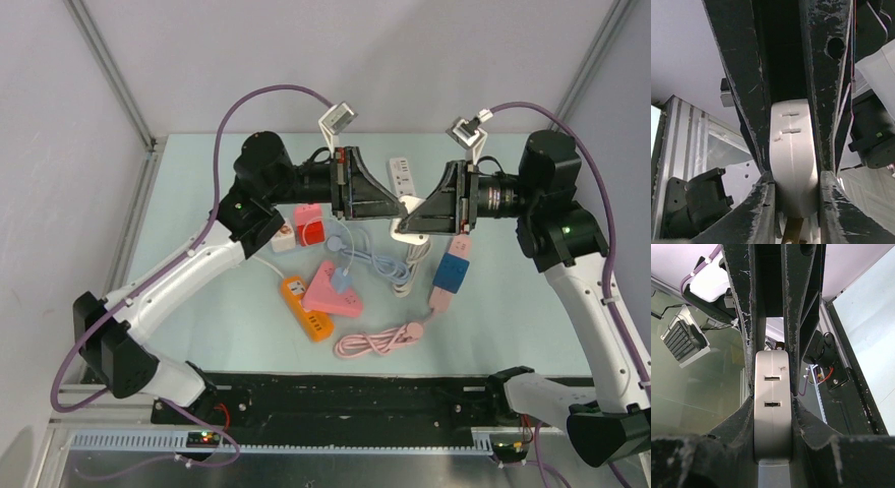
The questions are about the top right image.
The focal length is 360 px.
Query: Not the length, the width: how wide is the white plug at 794,150 in m?
Result: Approximately 0.016 m
Query: From the camera, how far is the white plug at 794,150 in m?
Result: Approximately 0.132 m
